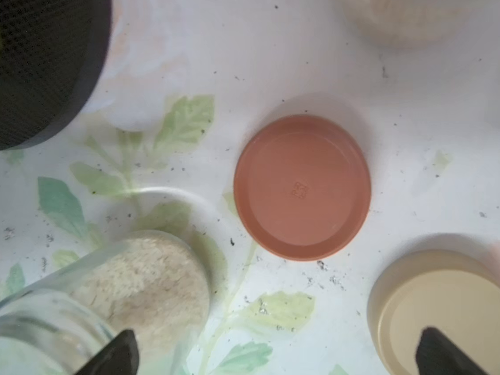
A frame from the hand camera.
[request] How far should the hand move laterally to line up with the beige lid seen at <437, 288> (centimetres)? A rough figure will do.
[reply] right 9 centimetres
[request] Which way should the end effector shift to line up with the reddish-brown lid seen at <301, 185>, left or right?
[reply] right
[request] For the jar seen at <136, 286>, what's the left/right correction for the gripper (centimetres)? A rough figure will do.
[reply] left 8 centimetres
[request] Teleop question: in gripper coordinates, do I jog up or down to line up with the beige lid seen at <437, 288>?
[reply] down
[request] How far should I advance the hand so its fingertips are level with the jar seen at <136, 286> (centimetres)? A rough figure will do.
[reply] 5 centimetres
